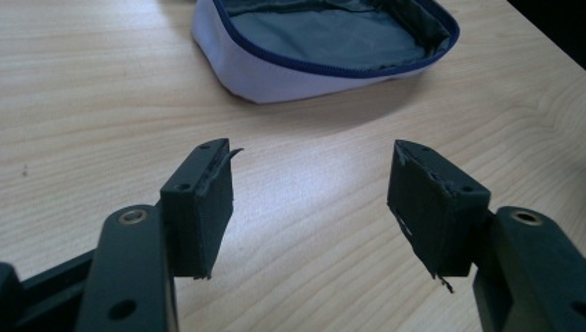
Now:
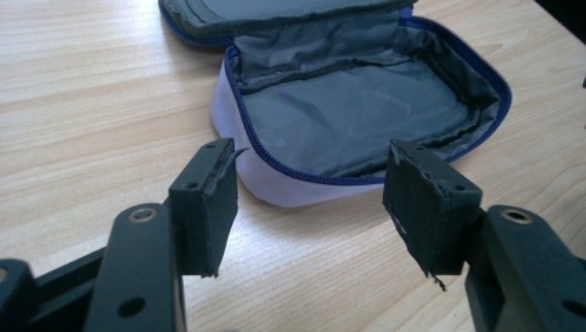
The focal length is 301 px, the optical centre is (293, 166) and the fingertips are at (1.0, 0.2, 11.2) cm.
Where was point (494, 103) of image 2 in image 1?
[445, 39]
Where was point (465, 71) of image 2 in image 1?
[421, 15]
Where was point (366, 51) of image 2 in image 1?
out of view
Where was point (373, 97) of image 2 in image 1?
[341, 33]
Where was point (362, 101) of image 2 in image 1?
[331, 35]
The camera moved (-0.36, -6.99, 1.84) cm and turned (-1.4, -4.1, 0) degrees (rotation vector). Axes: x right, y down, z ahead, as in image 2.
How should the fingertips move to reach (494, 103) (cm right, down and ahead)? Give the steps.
Same point in image 1: (445, 39)
Lens distortion: small
With the camera's turn undone = (445, 39) rotated by (1.4, 4.1, 0) degrees = (475, 25)
Parallax in y = 25 - 103 = -78 px
Pixels from centre = 25 - 166 = -141 px
Depth = (focal length · move down - pixels from centre · move ahead) / parallax = (301 · (-6.99) - (-141) · 1.84) / (-78) = (-2103.99 - (-259.44)) / (-78) = -1844.55 / (-78) = 23.6 cm
Right of the camera ≈ 15.9 cm
Down from the camera ≈ -5.0 cm
Offset = (right, down, depth) - fingertips = (15.9, -5.0, 23.6) - (1.0, 0.2, 11.2) = (14.9, -5.2, 12.4) cm
If I closed now, would that point be between the fingertips? no
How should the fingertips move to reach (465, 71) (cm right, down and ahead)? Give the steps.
Same point in image 1: (421, 15)
Lens distortion: small
With the camera's turn undone = (421, 15) rotated by (1.4, 4.1, 0) degrees = (449, 0)
Parallax in y = 0 - 71 = -71 px
Pixels from centre = 0 - 166 = -166 px
Depth = (focal length · move down - pixels from centre · move ahead) / parallax = (301 · (-6.99) - (-166) · 1.84) / (-71) = (-2103.99 - (-305.44)) / (-71) = -1798.55 / (-71) = 25.3 cm
Right of the camera ≈ 14.6 cm
Down from the camera ≈ -8.1 cm
Offset = (right, down, depth) - fingertips = (14.6, -8.1, 25.3) - (1.0, 0.2, 11.2) = (13.6, -8.3, 14.1) cm
If I closed now, would that point be between the fingertips? no
